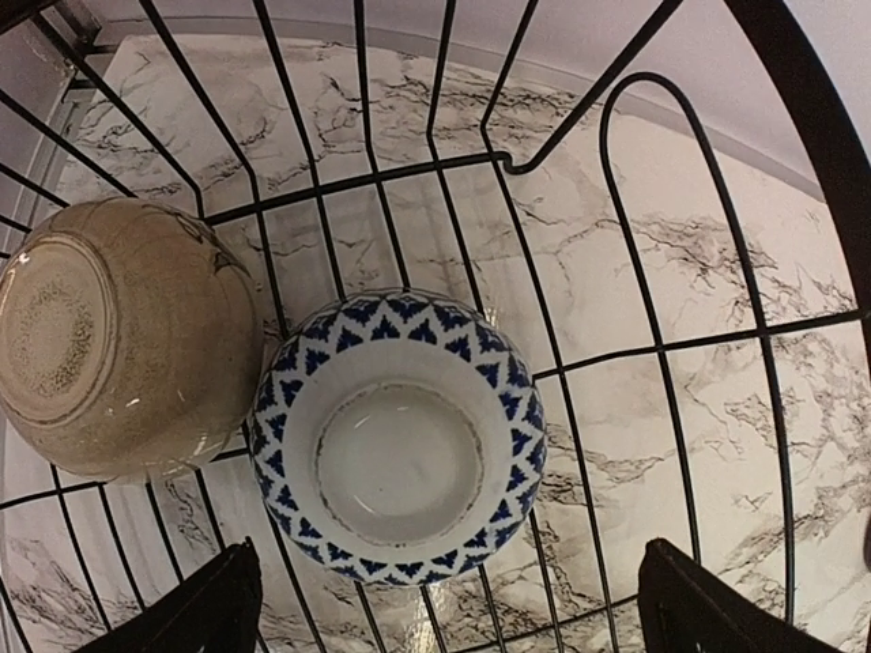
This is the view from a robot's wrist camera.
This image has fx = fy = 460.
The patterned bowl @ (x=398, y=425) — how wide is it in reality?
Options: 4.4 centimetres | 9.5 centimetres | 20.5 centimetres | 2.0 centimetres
9.5 centimetres
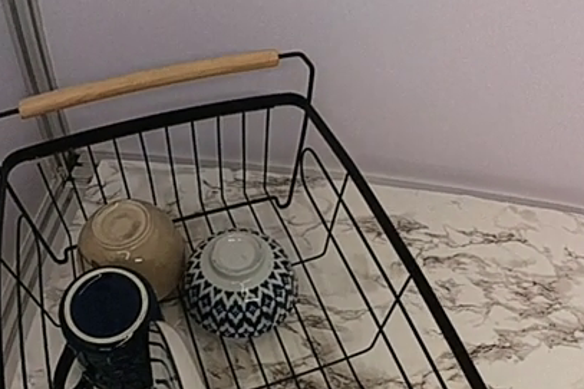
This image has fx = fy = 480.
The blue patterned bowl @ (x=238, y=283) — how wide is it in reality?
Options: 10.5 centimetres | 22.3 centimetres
10.5 centimetres
